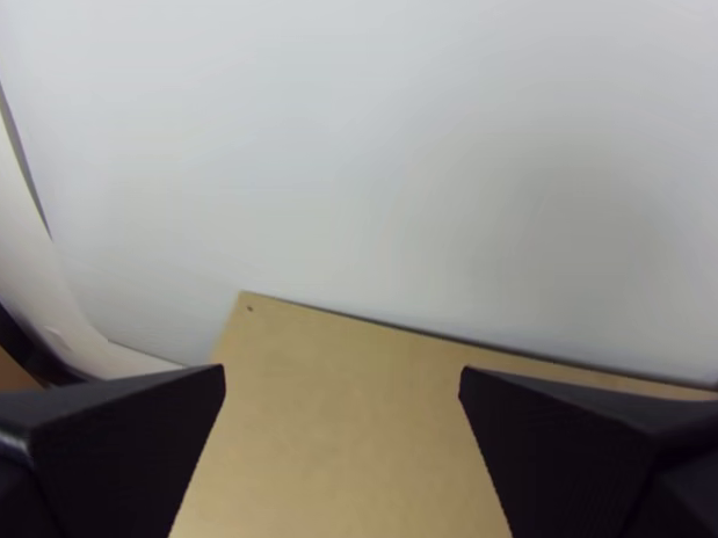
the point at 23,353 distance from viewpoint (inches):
41.8
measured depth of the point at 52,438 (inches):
1.5
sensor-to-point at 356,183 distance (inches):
16.2
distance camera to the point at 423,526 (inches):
15.1
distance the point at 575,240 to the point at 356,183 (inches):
10.1
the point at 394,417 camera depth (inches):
18.6
